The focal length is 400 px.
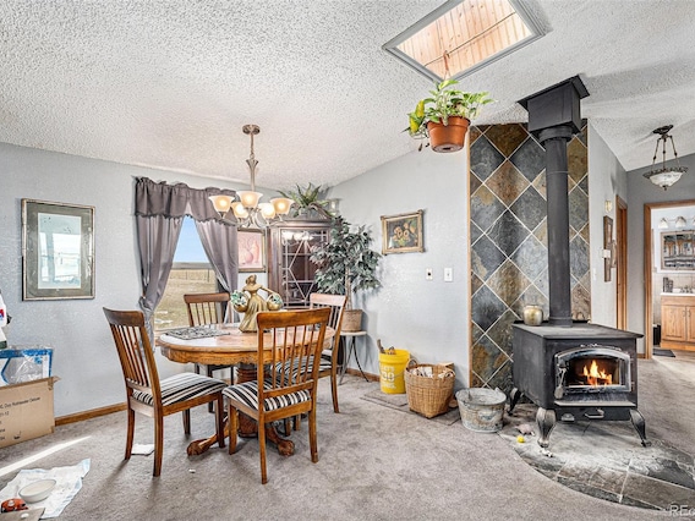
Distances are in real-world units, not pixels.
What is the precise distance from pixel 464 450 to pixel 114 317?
2296 mm

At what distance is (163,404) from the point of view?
2311 millimetres

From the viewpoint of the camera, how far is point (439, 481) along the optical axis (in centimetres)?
224

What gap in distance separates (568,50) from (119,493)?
3.59 meters

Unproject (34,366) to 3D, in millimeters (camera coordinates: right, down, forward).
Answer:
(-2234, 757, 2918)

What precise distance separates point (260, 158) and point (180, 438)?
243 centimetres

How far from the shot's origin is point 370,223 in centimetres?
437

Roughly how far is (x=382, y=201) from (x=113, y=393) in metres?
3.05

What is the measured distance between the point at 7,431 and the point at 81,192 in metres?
1.83

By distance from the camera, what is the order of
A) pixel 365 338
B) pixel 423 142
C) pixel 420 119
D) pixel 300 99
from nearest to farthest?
pixel 420 119
pixel 300 99
pixel 423 142
pixel 365 338

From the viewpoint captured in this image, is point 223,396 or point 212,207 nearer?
point 223,396

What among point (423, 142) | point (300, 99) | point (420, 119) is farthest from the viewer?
point (423, 142)

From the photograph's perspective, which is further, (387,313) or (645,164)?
(645,164)

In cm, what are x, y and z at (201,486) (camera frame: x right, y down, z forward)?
(-81, 125, 223)

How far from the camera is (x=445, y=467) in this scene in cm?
238

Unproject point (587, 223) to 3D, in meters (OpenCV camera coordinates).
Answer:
(2.08, -0.32, 3.39)

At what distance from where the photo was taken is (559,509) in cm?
194

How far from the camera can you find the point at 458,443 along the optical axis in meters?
2.70

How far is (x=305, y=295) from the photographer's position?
4439 millimetres

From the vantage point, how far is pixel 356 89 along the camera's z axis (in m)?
2.75

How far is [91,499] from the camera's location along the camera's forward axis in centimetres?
213

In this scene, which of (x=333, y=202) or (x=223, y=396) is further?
(x=333, y=202)

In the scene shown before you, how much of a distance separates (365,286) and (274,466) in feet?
7.00
